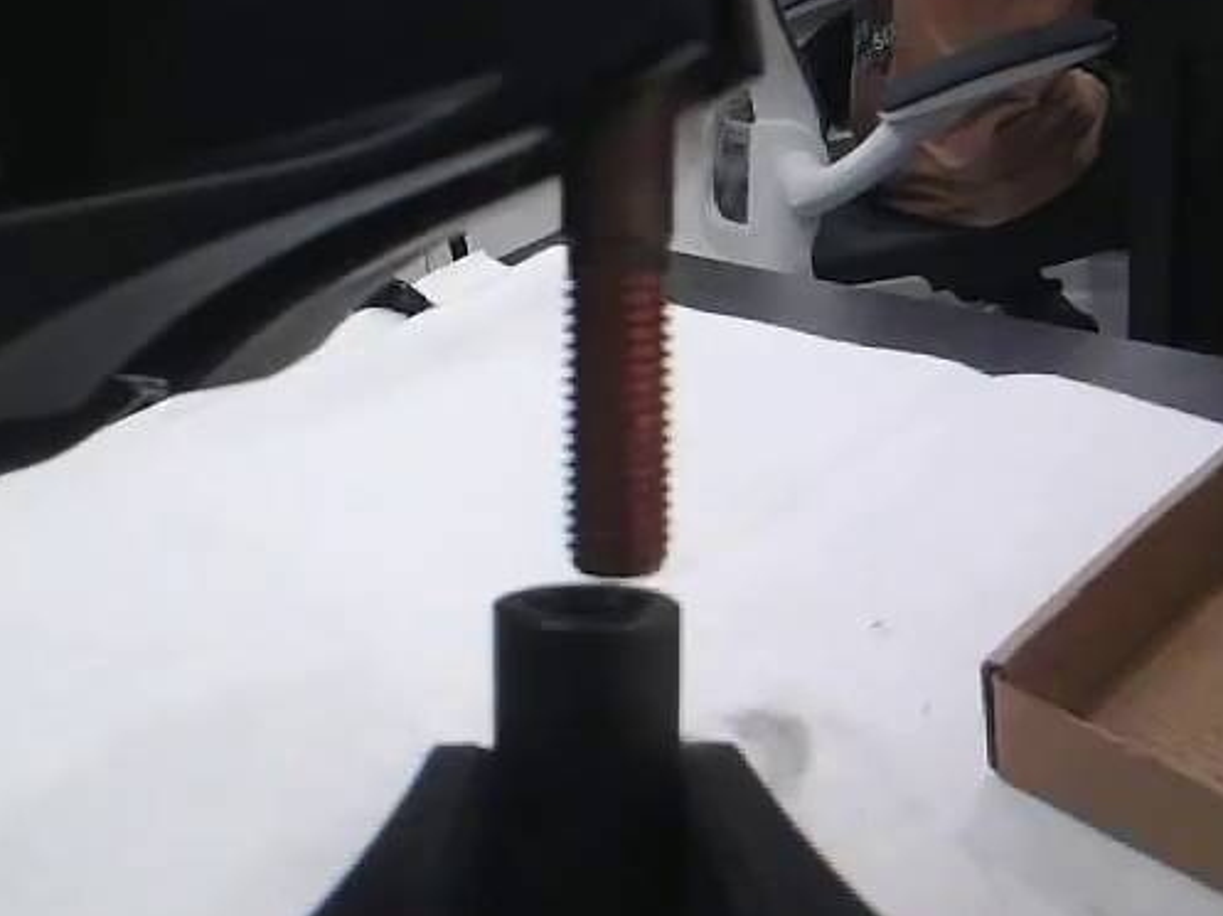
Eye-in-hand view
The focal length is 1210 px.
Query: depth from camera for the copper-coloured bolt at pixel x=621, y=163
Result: 98mm
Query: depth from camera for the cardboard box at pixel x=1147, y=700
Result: 370mm
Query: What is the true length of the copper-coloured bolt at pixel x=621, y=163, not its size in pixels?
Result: 43mm
